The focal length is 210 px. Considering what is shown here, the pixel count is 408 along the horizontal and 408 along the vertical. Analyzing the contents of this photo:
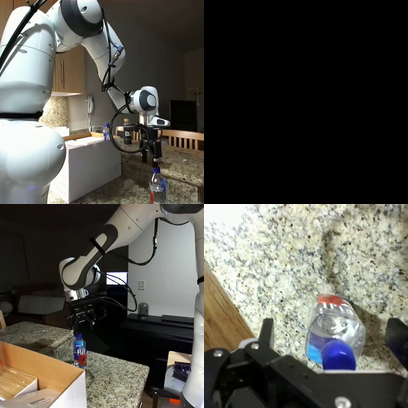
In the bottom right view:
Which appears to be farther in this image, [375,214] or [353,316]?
[375,214]

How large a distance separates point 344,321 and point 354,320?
1.7 cm

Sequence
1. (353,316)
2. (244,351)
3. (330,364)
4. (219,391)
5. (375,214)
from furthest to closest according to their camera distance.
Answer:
(375,214)
(353,316)
(330,364)
(244,351)
(219,391)

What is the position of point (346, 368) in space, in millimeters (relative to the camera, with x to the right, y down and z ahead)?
(35, 54, 183)

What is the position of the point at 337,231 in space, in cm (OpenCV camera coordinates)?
(4.9, -11.6, 32.8)

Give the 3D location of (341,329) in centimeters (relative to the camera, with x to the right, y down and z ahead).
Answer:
(3.7, 2.5, 22.4)

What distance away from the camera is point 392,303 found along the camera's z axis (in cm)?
35.0

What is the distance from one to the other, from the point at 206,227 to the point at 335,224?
211 mm

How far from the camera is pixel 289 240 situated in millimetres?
335

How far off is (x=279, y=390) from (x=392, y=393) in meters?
0.05

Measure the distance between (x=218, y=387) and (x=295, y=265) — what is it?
0.919 ft

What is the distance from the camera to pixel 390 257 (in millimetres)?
333

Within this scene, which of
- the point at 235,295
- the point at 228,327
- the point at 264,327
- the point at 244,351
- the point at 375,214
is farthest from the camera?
the point at 228,327

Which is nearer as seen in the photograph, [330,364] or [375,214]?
[330,364]

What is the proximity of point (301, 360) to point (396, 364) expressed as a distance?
0.553 ft

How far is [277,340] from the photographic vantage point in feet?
1.24

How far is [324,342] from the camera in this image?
0.709 feet

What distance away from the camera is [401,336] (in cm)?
14.3

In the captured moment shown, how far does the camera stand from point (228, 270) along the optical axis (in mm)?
353

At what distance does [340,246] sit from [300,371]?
0.920 ft

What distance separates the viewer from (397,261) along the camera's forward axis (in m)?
0.33

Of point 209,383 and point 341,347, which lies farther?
point 341,347

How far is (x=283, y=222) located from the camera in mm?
329
